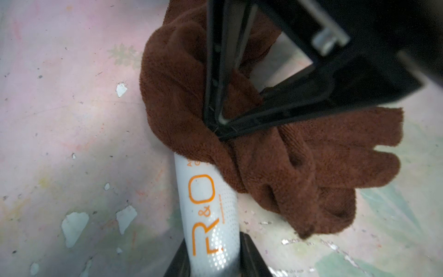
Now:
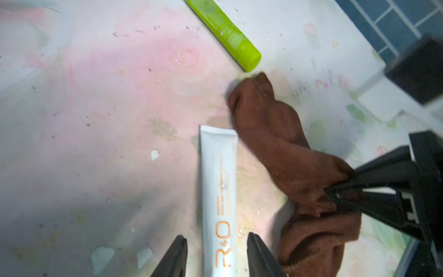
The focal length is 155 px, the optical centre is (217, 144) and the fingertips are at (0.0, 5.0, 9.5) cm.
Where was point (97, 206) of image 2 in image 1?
[61, 165]
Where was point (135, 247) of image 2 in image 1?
[113, 207]
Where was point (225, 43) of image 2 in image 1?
out of view
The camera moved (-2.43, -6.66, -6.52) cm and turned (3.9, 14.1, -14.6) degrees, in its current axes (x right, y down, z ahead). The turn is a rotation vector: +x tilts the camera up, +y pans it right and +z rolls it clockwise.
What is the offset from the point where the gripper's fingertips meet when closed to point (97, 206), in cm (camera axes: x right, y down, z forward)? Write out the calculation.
Match in image 1: (61, 165)
Lens distortion: small
With the camera's turn undone = (61, 165) rotated by (-3.9, -14.1, 14.6) degrees = (-47, 124)
Shift in x = -47 - 97 = -144 px
Pixels from centre = -47 - 217 = -264 px
Depth = (focal length * move right - pixels from centre * move ahead) / shift = (155 * (-2.43) - (-264) * (-6.52)) / (-144) = (-376.65 - 1721.28) / (-144) = -2097.93 / (-144) = 14.6 cm
Right of the camera: about -11.3 cm
Down from the camera: about 5.4 cm
From the fingertips = (right, down, depth) - fingertips = (-11.3, 5.4, 14.6) - (0.0, 5.0, 9.5) = (-11.3, 0.4, 5.1) cm
Between the fingers? no
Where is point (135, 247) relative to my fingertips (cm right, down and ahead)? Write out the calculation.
Match in image 1: (113, 207)
Lens distortion: small
With the camera's turn undone = (113, 207) rotated by (-3.9, -14.1, 14.6) degrees = (21, 195)
Shift in x = 21 - 135 = -114 px
Pixels from centre = 21 - 217 = -196 px
Depth = (focal length * move right - pixels from centre * move ahead) / shift = (155 * (-2.43) - (-196) * (-6.52)) / (-114) = (-376.65 - 1277.92) / (-114) = -1654.57 / (-114) = 14.5 cm
Right of the camera: about -7.7 cm
Down from the camera: about 9.0 cm
From the fingertips = (right, down, depth) - fingertips = (-7.7, 9.0, 14.5) - (0.0, 5.0, 9.5) = (-7.7, 4.0, 5.0) cm
Between the fingers? no
